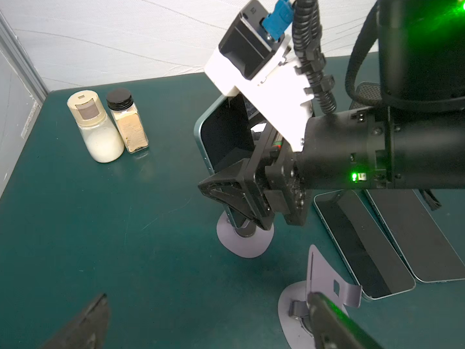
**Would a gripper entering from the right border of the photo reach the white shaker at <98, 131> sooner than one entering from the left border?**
No

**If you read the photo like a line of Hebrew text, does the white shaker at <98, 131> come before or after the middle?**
After

